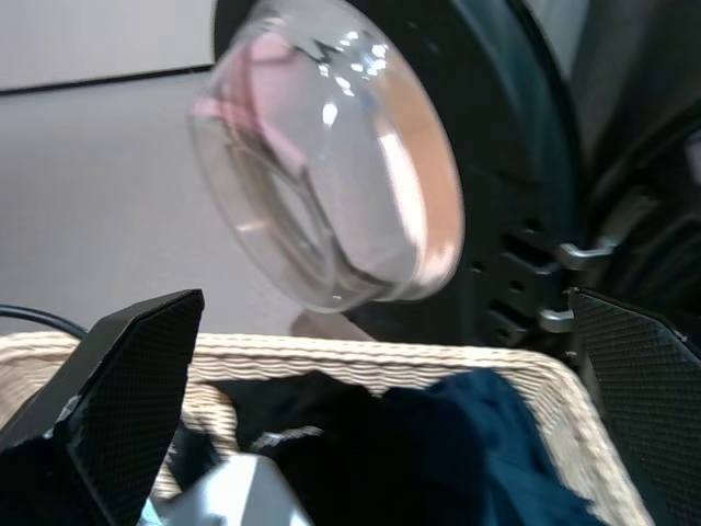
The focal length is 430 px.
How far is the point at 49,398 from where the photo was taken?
63mm

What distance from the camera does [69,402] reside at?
0.06 meters

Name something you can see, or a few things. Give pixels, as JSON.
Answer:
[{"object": "open round glass door", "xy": [330, 175]}]

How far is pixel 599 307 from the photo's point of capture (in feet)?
0.30

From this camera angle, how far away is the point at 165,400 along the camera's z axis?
8.6 cm

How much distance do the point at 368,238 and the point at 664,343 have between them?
0.26 m

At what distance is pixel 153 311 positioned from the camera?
0.279 feet

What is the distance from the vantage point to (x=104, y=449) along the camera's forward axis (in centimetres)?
6.6

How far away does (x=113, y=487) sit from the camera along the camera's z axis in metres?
0.07

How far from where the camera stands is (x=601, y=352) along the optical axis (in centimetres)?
9.1

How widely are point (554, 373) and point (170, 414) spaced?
313mm

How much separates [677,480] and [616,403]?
0.02 m

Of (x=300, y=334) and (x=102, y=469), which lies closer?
(x=102, y=469)

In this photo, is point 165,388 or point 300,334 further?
point 300,334

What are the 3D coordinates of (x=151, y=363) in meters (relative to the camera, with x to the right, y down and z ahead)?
(-0.038, 0.020, 0.081)

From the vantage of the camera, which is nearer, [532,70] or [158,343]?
[158,343]

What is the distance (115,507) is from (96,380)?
2.1 cm

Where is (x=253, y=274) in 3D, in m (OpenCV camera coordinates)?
(-0.205, 0.031, 0.928)
